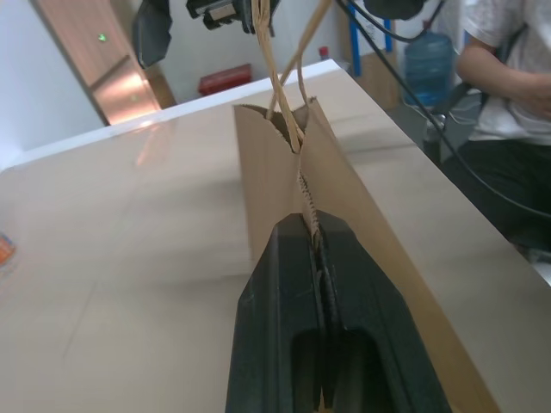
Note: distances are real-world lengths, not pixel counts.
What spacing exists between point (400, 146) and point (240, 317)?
0.360 metres

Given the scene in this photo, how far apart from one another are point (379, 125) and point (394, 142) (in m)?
0.050

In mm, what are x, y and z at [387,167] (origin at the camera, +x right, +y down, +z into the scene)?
(117, -42, 355)

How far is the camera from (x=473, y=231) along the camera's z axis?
26.0 cm

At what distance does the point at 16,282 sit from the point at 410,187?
431 millimetres

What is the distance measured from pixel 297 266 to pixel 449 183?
11.38 inches

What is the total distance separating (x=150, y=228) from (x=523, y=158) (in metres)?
0.876

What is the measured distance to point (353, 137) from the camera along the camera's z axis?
424 mm

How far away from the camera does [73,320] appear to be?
11.91 inches

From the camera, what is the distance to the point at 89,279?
342mm

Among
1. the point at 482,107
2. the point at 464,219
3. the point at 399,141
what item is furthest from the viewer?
the point at 482,107

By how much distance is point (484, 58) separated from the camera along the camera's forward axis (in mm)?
841

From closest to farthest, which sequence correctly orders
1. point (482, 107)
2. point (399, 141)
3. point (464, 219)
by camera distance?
point (464, 219) < point (399, 141) < point (482, 107)

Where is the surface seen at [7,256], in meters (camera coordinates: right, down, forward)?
(-0.337, 0.062, 0.421)

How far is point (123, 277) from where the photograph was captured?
12.98 inches

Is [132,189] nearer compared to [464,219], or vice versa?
[464,219]

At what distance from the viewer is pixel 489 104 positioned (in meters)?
0.873

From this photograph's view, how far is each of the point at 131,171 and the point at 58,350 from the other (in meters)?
0.299

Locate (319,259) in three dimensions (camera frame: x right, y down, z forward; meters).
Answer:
(0.009, 0.011, 0.069)

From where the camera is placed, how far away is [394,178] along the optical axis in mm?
338

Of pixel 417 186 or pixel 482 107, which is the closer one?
pixel 417 186

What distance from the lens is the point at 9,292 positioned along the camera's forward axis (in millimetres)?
362
